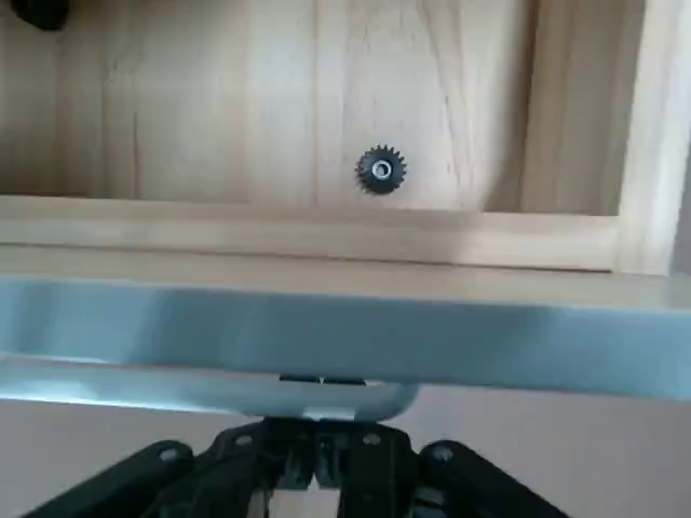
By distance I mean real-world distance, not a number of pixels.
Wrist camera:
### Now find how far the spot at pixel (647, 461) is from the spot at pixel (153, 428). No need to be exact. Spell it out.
four hundred seventy millimetres

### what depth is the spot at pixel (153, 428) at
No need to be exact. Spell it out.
four hundred seventeen millimetres

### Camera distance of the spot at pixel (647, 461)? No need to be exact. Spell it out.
three hundred seventy-seven millimetres

